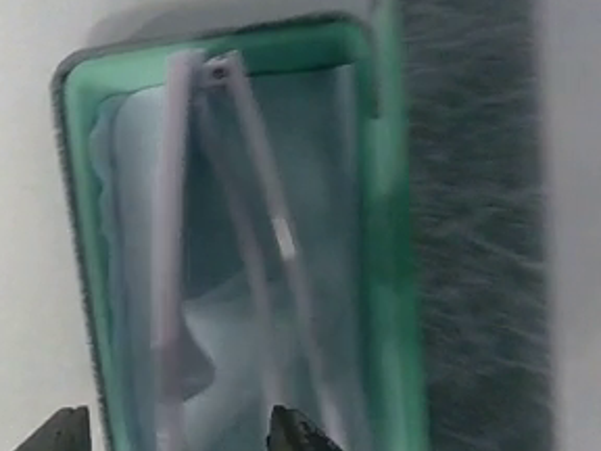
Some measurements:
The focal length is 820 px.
Please report the distance between the lens and the white sunglasses @ column 170, row 245.
Answer: 6.9 in
Along the viewing direction, how far away is point column 470, row 264?
Answer: 4.2 in
What's the 3D distance the white sunglasses @ column 170, row 245 to point column 470, row 264?
Answer: 3.4 in
What distance separates the open grey case @ column 468, row 245 from the camera?
Answer: 4.2 in
Depth comparison between point column 261, row 95 and point column 430, row 406: which is farther?
Answer: point column 261, row 95
How do point column 464, row 401 and point column 213, row 245 compare, which is closer to the camera?
Answer: point column 464, row 401
